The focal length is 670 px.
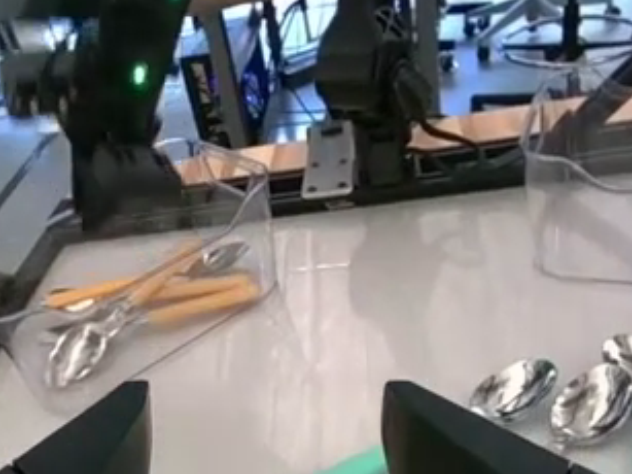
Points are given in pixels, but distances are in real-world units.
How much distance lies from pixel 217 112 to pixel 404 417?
2.405 meters

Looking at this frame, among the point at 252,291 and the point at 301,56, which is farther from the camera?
the point at 301,56

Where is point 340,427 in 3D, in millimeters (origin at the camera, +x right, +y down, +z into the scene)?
(15, 125, 438)

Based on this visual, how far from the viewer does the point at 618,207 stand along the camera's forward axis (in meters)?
0.502

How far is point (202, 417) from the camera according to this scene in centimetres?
46.0

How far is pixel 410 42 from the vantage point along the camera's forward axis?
1.988ft

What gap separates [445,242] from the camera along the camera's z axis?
60.5 centimetres

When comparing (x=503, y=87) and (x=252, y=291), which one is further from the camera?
(x=503, y=87)

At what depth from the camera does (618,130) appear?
26.31 inches

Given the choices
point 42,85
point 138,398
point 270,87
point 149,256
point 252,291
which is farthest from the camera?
point 270,87

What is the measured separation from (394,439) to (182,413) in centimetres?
39.5

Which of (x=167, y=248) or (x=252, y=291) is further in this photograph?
(x=167, y=248)

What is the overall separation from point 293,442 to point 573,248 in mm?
261

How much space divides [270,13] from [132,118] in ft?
7.631

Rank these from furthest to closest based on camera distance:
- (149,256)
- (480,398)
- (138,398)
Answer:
1. (149,256)
2. (480,398)
3. (138,398)

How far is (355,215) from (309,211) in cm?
4.7

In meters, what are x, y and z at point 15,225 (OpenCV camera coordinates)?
(-1.220, -0.052, 2.570)

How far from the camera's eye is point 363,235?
24.87 inches

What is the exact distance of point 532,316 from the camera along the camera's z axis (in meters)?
0.506

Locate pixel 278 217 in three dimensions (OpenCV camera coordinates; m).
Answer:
(-0.040, -0.019, 0.685)

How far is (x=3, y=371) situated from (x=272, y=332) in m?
0.238

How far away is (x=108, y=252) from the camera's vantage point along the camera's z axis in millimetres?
677

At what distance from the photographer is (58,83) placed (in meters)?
0.395
